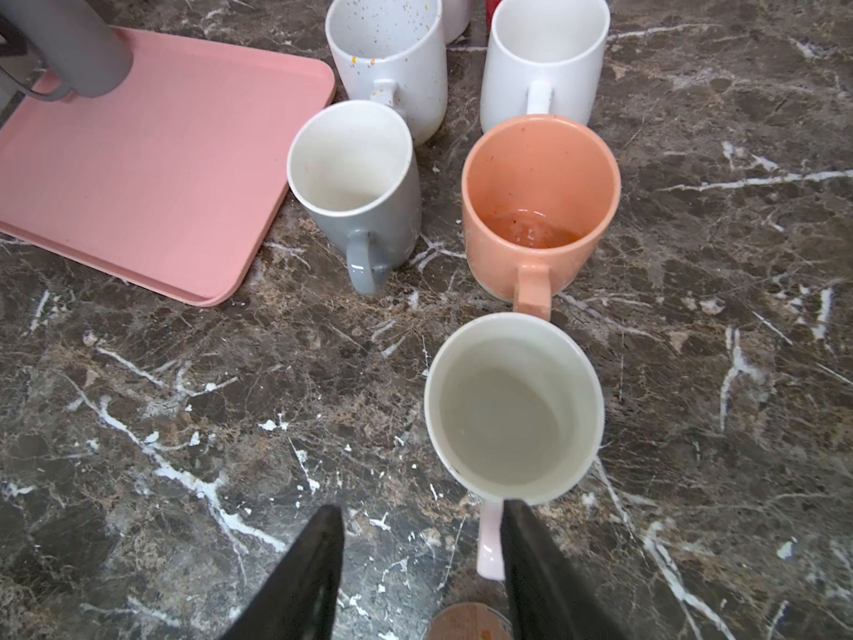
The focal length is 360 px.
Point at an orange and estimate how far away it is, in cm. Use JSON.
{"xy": [539, 188], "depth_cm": 26.3}
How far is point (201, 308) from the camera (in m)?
0.323
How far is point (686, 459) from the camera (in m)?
0.237
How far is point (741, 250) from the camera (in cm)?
27.3
